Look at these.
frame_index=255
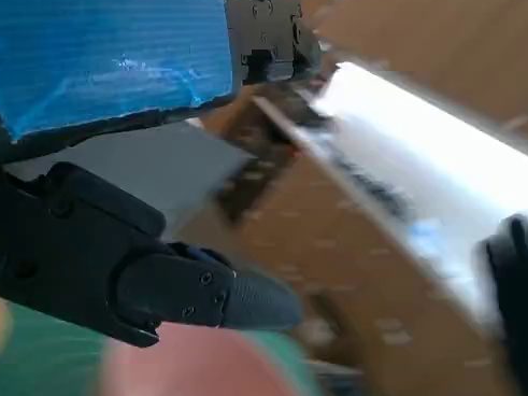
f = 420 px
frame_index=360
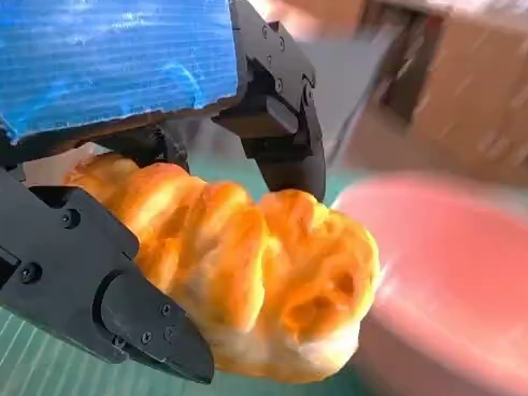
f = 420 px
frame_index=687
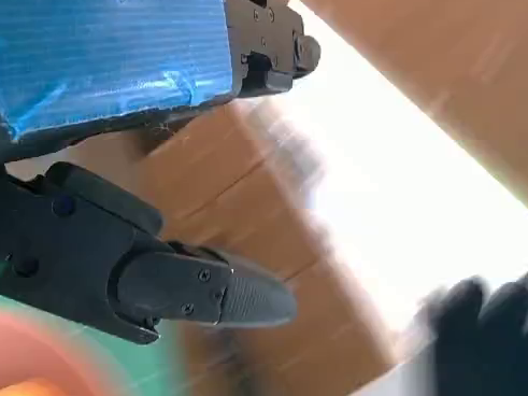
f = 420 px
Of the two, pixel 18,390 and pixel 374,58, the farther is pixel 374,58.
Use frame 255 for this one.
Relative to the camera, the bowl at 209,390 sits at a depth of 0.39 meters.
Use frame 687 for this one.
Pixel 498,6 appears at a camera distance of 2.13 meters.
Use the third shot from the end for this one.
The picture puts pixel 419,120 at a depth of 2.47 meters.
